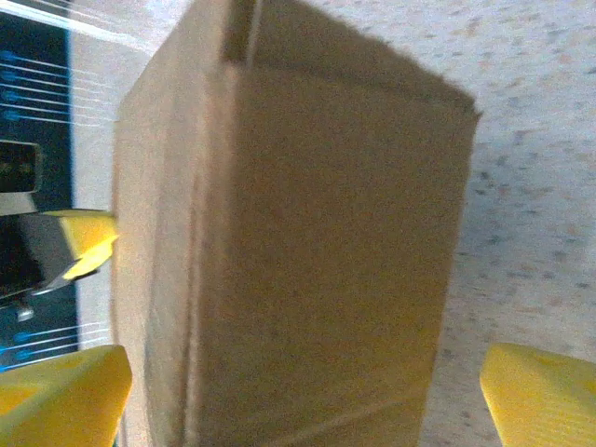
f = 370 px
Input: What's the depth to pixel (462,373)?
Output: Pixel (462,373) sits about 132 mm away.
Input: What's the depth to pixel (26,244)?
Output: Pixel (26,244) sits about 274 mm away.
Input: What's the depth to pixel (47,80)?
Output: Pixel (47,80) sits about 722 mm away.
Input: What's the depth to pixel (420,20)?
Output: Pixel (420,20) sits about 140 mm away.
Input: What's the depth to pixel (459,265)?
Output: Pixel (459,265) sits about 132 mm away.
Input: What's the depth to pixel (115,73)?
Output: Pixel (115,73) sits about 462 mm away.
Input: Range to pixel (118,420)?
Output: I'd estimate 90 mm.
